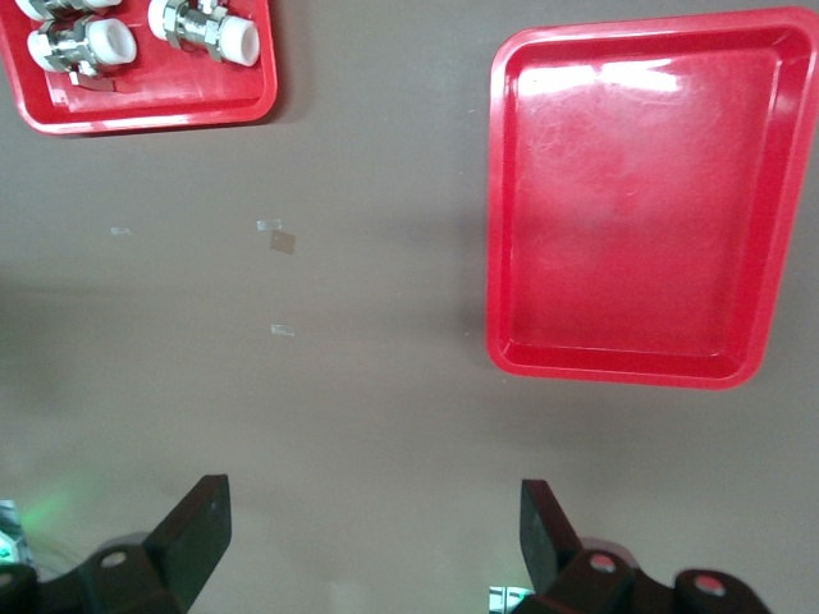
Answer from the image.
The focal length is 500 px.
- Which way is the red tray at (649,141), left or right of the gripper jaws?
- Right.
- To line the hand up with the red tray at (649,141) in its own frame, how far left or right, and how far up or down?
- 232 millimetres to the right, 180 millimetres up.
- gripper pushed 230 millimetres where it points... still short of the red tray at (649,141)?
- Yes.
